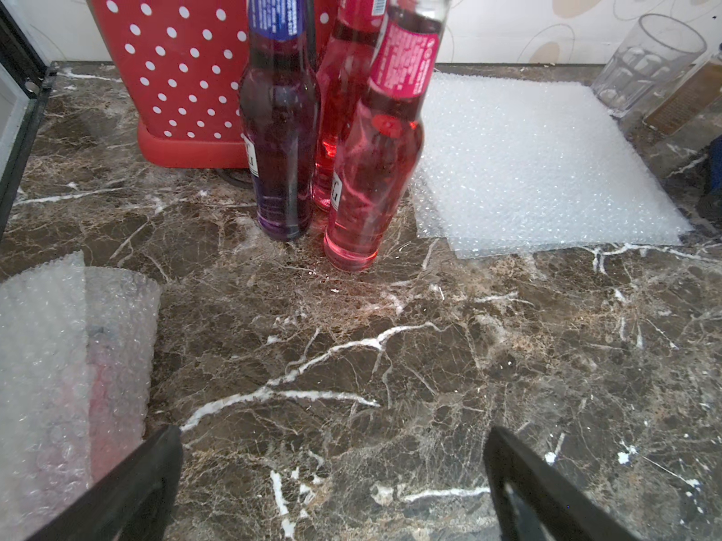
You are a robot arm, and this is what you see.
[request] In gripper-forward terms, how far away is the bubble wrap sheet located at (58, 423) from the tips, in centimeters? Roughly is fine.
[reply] ~5 centimeters
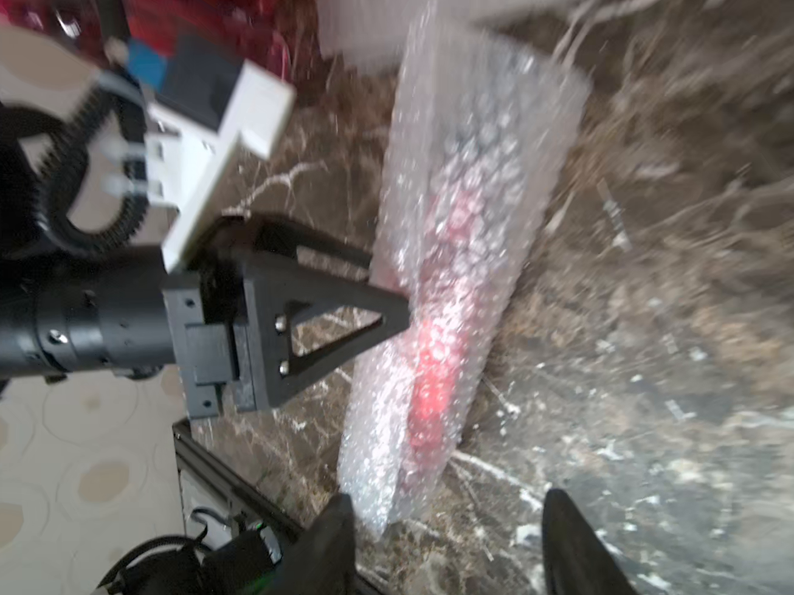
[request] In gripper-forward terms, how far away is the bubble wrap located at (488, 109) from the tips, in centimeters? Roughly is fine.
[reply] ~14 centimeters
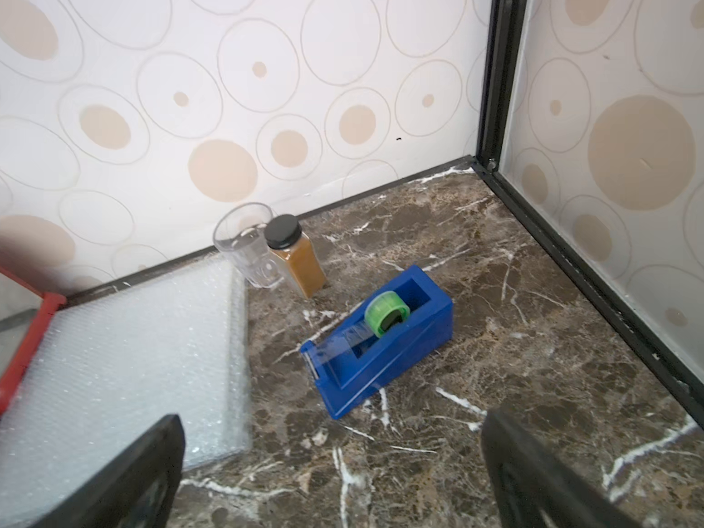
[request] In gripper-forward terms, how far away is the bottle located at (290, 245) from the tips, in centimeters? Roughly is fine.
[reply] ~25 centimeters
